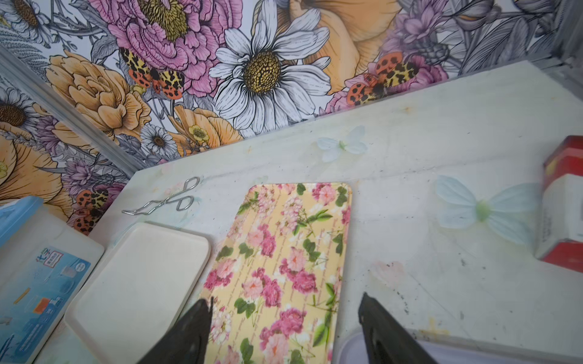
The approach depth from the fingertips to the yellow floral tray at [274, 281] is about fifteen centimetres.
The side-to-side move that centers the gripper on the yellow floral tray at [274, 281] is two centimetres left.
